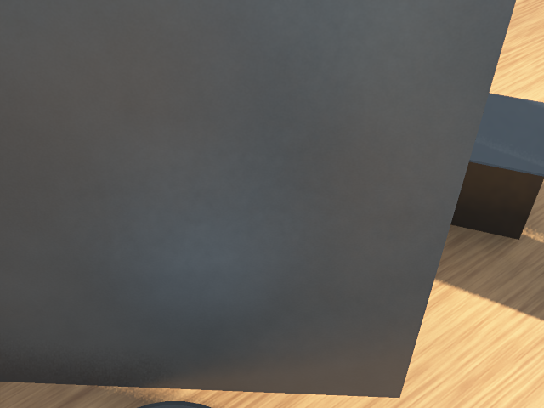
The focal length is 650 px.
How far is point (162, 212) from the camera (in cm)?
23.0
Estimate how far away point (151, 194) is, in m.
0.224
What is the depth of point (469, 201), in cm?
37.8
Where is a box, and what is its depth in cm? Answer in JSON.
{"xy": [503, 167], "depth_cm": 35.5}
